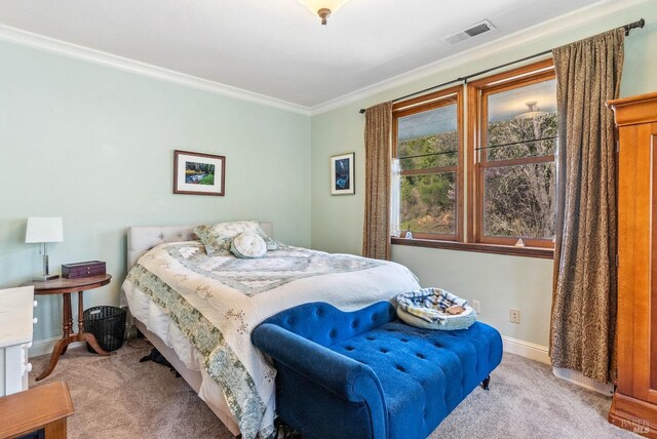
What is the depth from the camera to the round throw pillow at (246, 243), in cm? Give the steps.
Edges: (230, 245), (266, 245)
Actual size across the view ≈ 33.5 cm
Apparent size = 266 − 230 = 36 px
Focal length ≈ 320 px
Distance = focal length × actual size ÷ apparent size = 320 × 33.5 ÷ 36 = 297.8 cm
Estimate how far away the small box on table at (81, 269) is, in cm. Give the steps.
Edges: (61, 272), (106, 267)
Actual size across the view ≈ 36.7 cm
Apparent size = √((106 − 61)² + (272 − 267)²) = 45 px
Distance = focal length × actual size ÷ apparent size = 320 × 36.7 ÷ 45 = 261.0 cm
